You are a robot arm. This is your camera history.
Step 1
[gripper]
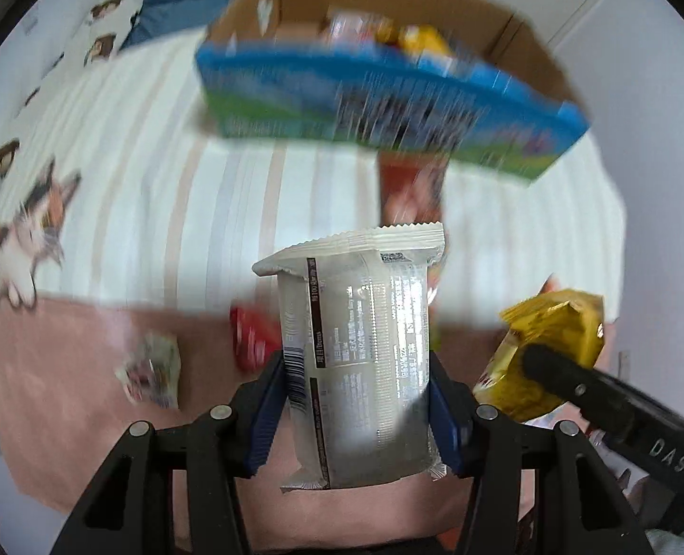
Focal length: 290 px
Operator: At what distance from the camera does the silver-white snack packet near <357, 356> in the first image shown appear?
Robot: 95 mm.
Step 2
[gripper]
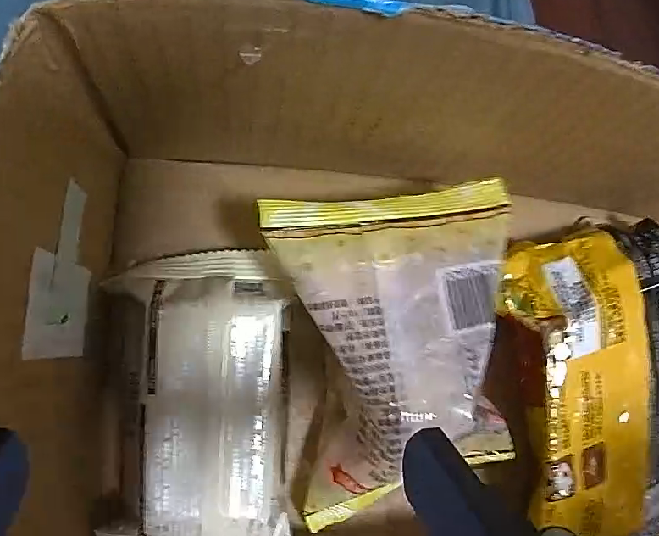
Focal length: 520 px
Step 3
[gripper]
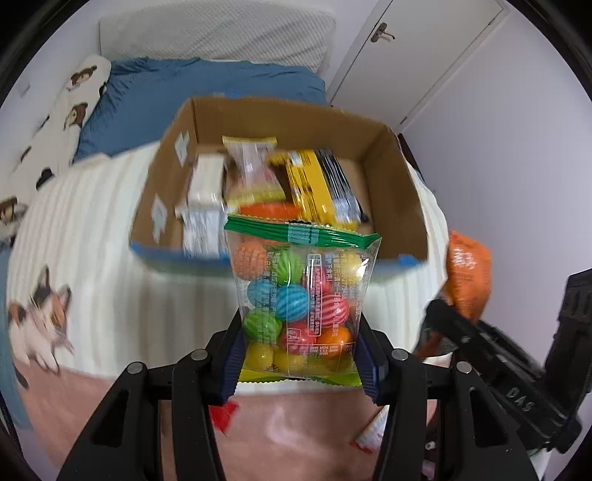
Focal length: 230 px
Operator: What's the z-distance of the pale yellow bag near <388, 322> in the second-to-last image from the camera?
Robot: 167 mm.
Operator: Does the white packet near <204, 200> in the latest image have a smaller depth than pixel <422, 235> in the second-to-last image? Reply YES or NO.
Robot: NO.
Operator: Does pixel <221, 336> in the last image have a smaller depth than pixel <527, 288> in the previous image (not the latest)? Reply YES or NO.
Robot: YES.
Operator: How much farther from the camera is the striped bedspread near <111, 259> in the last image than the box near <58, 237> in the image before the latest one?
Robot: 148 mm.
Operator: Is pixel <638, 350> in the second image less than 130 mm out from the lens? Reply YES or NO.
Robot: NO.
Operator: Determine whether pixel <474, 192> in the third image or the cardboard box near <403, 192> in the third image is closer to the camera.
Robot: The cardboard box near <403, 192> in the third image.
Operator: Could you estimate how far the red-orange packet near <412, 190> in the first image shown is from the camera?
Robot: 278 mm.
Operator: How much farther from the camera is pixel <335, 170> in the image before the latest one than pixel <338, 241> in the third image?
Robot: 111 mm.
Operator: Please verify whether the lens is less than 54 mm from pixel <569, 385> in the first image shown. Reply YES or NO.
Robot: NO.
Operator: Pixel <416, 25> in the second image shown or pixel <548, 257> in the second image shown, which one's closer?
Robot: Pixel <416, 25> in the second image shown.
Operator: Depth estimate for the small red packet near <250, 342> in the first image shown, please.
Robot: 239 mm.
